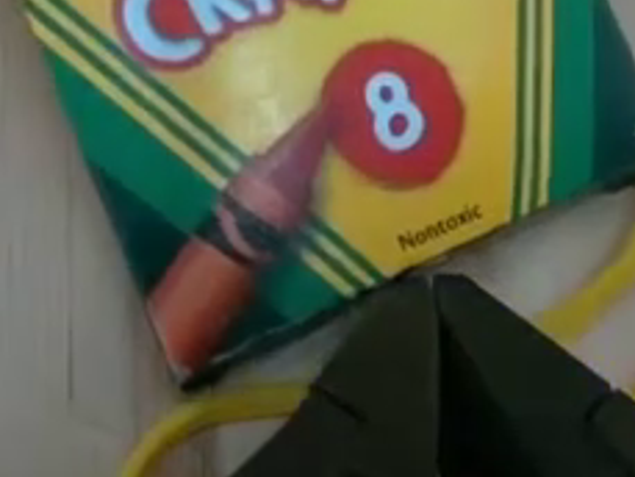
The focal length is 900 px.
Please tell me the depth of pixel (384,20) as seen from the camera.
~10 centimetres

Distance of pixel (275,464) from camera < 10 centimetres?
yes

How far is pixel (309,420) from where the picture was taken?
~7 centimetres

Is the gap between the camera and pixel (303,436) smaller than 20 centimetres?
yes

